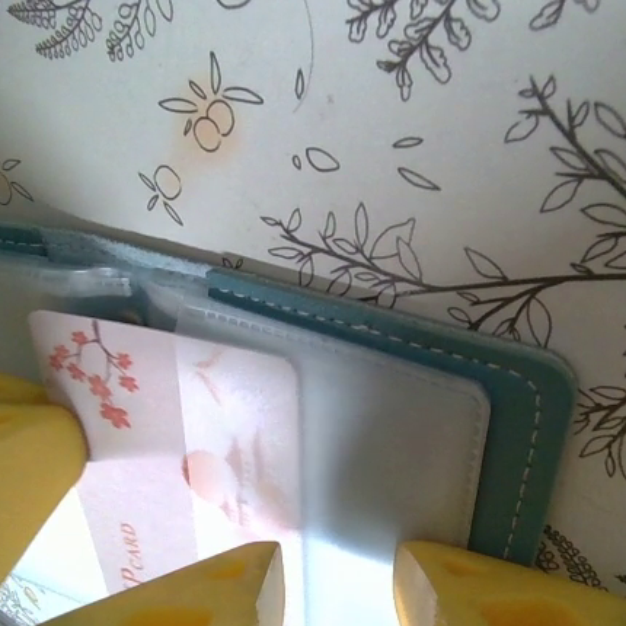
By how much should the gripper move forward to bring its tips level with the pink card at column 189, row 421 (metres)? Answer in JSON.
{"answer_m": 0.018}
How do I reposition the tool tip sideways and up or down so it's aimed at the pink card at column 189, row 421 (metres)? Answer in JSON. Use signs: + is right and down.
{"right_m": -0.029, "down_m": -0.016}
